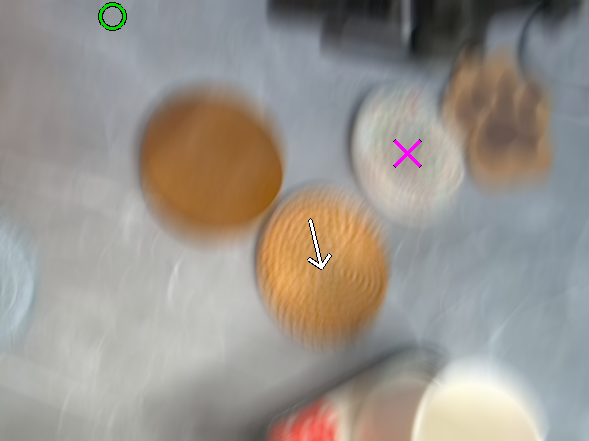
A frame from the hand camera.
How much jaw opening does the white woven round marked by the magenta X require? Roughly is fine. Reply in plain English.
The real width of the white woven round marked by the magenta X is roughly 110 mm.
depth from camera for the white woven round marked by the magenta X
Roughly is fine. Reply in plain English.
From the lens, the white woven round marked by the magenta X is about 402 mm away.
